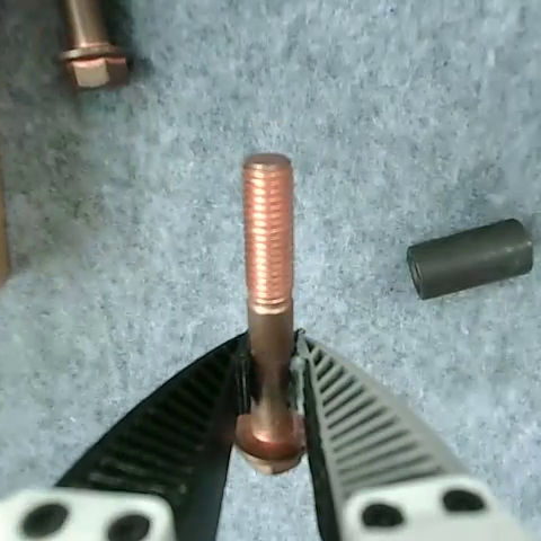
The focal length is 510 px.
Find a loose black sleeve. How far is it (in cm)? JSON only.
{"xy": [470, 258], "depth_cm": 15.4}
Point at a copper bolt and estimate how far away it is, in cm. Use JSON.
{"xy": [269, 258], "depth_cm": 10.6}
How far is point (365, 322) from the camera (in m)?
0.18
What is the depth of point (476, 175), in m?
0.16
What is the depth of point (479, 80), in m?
0.14
